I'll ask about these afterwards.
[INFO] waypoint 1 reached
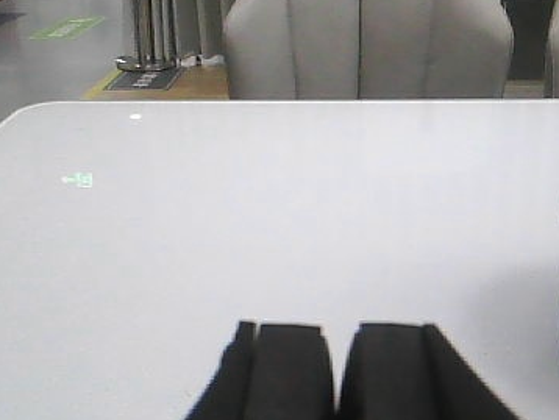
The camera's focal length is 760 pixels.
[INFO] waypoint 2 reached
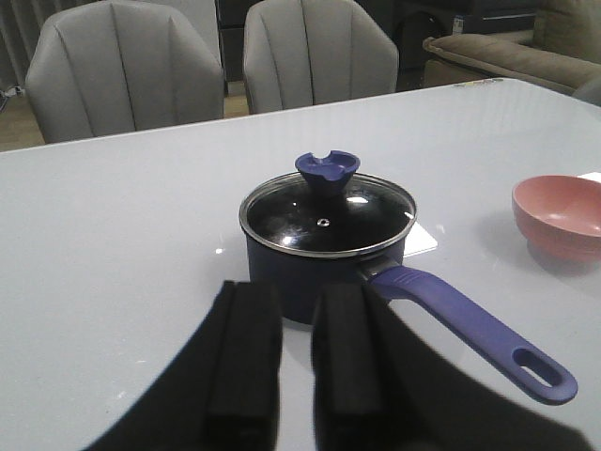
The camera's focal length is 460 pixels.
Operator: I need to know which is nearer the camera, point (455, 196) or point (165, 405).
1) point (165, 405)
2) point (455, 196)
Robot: 1
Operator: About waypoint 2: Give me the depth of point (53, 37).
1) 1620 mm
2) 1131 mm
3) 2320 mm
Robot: 2
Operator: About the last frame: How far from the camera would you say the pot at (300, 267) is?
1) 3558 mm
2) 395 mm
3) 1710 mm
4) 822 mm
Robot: 2
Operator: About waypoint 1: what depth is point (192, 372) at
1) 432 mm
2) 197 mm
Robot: 1
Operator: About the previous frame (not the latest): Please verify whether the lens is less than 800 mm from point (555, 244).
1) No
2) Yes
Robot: 2
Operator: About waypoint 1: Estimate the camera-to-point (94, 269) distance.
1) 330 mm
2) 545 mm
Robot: 2
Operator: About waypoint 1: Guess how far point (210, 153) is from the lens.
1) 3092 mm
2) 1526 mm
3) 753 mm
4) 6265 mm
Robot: 3
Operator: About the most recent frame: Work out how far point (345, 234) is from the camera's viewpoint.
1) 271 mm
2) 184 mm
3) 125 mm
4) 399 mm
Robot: 4
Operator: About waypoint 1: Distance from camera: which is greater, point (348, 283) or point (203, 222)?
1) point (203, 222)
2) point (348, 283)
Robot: 1
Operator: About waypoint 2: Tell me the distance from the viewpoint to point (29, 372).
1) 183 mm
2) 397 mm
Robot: 2
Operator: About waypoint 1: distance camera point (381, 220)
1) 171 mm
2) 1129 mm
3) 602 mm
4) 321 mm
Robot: 3
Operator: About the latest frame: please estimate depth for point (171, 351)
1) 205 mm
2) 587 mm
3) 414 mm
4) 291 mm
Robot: 3
